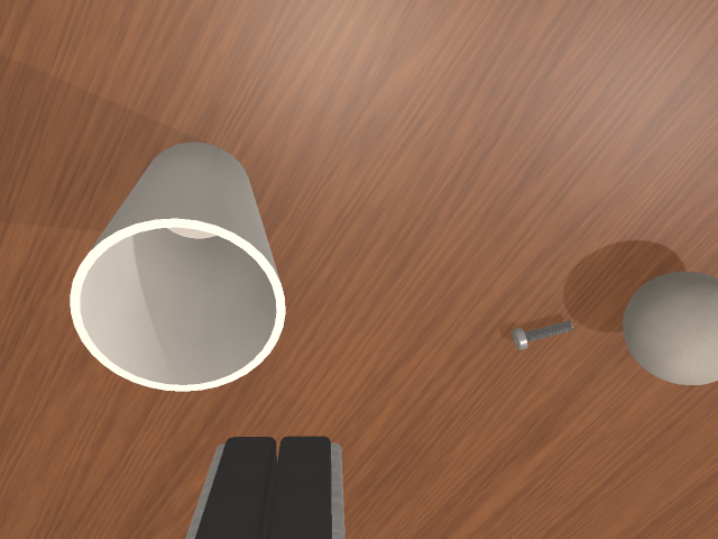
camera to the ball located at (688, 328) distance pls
~0.301 m
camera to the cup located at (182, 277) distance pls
~0.261 m
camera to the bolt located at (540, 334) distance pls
~0.343 m
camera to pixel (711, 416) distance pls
~0.412 m
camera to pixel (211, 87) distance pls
~0.254 m
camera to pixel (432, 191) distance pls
~0.296 m
